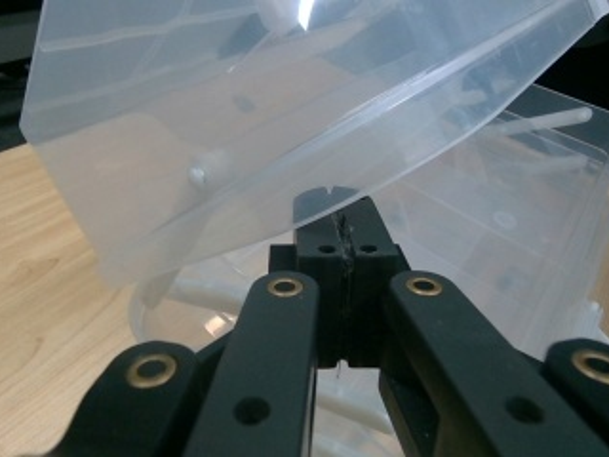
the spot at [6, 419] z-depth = 25cm
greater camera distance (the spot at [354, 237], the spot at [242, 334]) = the spot at [354, 237]
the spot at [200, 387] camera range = 6cm
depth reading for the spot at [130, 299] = 32cm
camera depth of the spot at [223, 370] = 6cm
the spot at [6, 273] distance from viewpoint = 33cm
